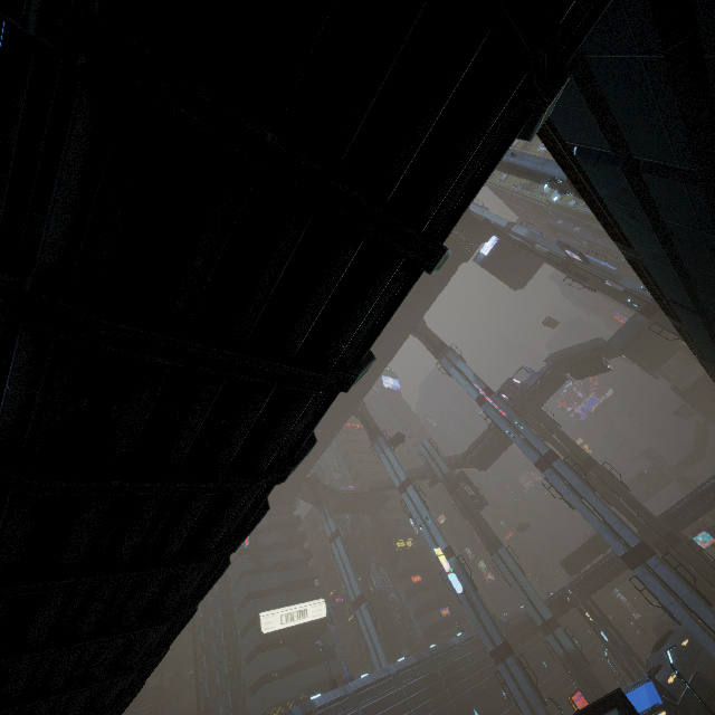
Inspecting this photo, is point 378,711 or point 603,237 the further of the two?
point 603,237

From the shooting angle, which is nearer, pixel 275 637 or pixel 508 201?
pixel 275 637

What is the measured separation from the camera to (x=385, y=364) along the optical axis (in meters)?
50.5

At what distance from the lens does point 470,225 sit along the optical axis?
41.0 meters

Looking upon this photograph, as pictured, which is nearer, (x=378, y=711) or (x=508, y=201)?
(x=378, y=711)

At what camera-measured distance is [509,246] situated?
1654 inches

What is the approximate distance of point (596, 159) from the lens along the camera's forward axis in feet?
15.2

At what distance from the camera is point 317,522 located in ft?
246

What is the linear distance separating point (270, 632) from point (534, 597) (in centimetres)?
3222

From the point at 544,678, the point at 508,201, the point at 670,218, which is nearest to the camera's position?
the point at 670,218

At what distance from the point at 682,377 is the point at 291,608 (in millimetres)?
65626

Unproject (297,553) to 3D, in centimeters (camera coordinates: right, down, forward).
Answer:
(-944, 3097, 5647)

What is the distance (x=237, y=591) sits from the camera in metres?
49.7

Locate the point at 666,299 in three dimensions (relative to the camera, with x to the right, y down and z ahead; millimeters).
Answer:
(9376, -1746, 10852)

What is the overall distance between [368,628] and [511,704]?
1890 cm

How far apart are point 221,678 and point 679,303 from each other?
6406 cm

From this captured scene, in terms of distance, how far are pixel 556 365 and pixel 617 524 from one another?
23399mm

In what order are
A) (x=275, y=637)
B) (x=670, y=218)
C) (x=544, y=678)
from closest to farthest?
1. (x=670, y=218)
2. (x=275, y=637)
3. (x=544, y=678)

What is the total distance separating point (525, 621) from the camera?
1863 inches

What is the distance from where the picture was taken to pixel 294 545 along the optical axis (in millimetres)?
58875

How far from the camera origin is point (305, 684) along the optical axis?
43.0 meters

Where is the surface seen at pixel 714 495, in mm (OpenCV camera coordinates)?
(37192, 14376, 37250)

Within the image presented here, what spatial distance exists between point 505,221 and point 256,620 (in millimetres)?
58448
